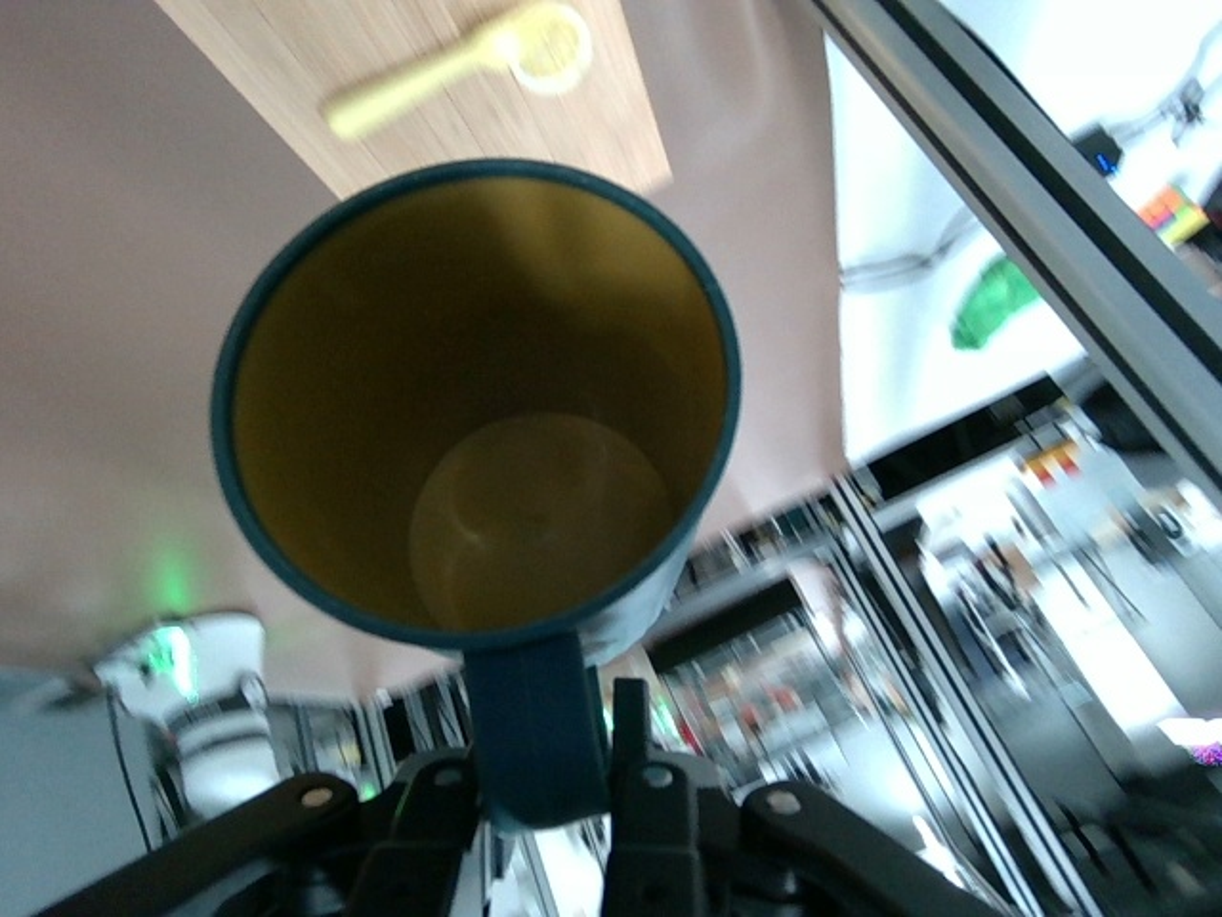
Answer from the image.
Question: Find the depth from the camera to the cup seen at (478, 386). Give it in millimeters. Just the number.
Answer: 184

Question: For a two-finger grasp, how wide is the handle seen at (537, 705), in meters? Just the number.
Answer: 0.019

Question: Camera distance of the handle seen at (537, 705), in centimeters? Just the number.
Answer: 11.0

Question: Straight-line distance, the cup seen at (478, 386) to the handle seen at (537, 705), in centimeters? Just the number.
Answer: 9.6

